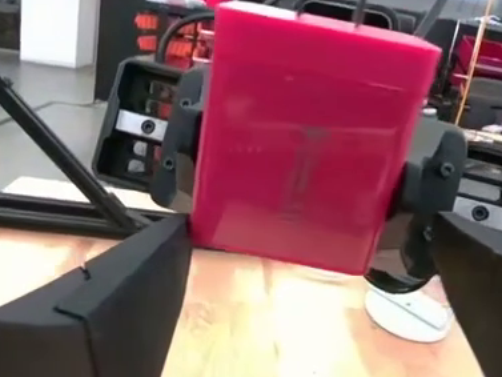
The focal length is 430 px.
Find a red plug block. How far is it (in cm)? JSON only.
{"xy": [318, 80], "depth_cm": 8.6}
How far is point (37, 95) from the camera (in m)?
3.607
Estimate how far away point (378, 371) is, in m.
0.431
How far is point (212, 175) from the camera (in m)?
0.095
